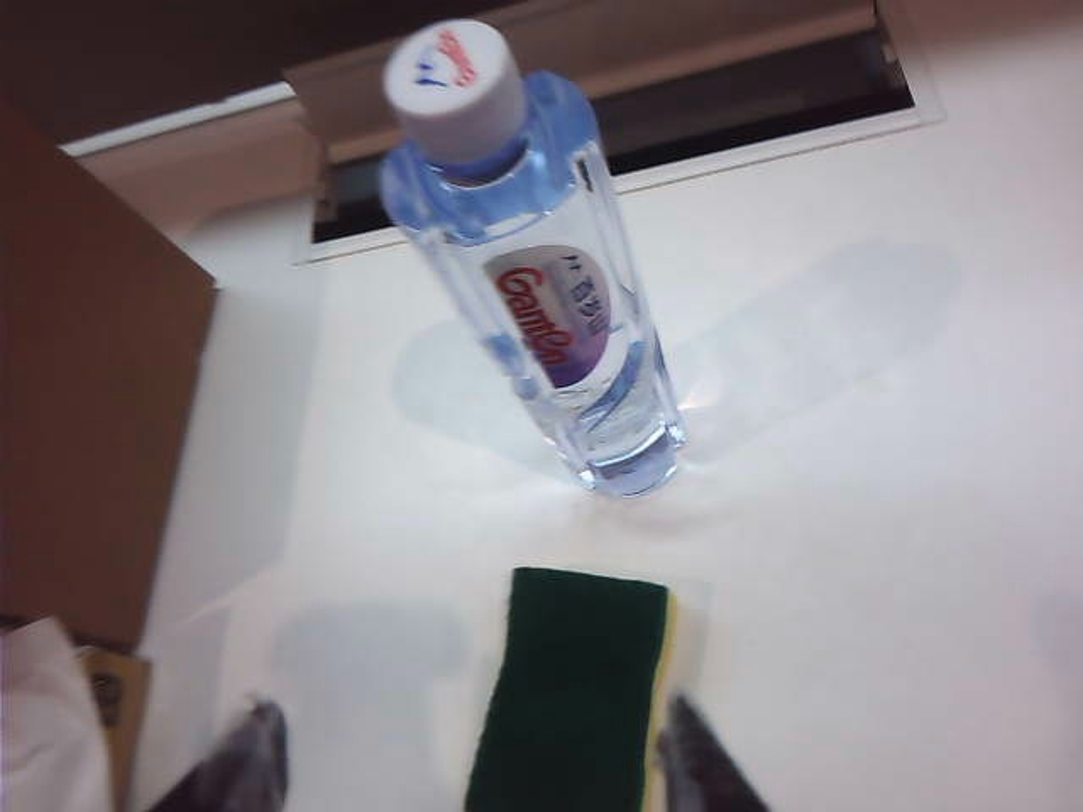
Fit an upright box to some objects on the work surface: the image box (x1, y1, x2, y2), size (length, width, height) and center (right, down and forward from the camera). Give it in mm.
clear plastic water bottle: [381, 20, 685, 496]; [58, 42, 237]; [13, -22, 278] mm

